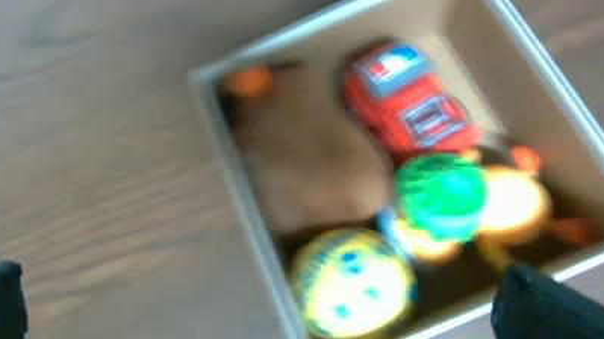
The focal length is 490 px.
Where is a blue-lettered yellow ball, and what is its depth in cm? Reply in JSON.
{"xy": [350, 276], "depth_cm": 25.9}
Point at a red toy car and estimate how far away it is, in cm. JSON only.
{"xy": [401, 105], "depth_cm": 30.7}
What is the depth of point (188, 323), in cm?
36.2
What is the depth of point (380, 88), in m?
0.311
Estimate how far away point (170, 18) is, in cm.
45.3
